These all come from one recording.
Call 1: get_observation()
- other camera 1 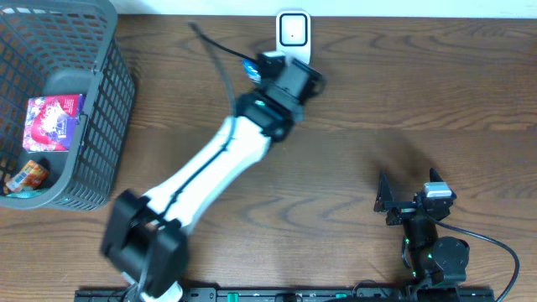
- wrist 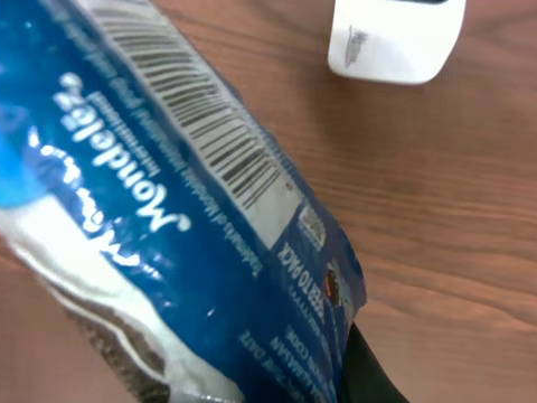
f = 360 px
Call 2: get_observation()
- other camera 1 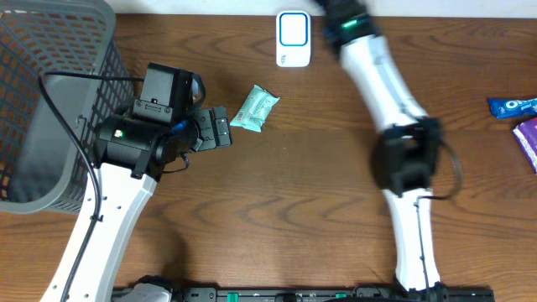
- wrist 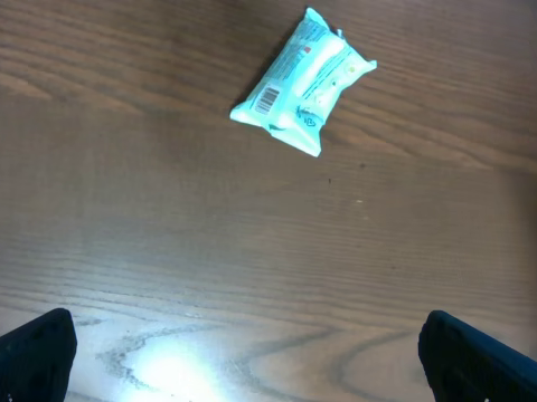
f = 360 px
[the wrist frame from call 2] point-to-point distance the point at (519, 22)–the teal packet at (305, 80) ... 288 millimetres
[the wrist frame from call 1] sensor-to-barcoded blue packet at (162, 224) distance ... 51 millimetres
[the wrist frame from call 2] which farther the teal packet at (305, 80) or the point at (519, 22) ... the point at (519, 22)
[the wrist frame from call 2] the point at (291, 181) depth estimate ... 350 millimetres
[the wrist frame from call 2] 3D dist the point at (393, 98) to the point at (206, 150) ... 200 millimetres
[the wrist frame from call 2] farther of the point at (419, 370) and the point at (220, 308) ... the point at (419, 370)
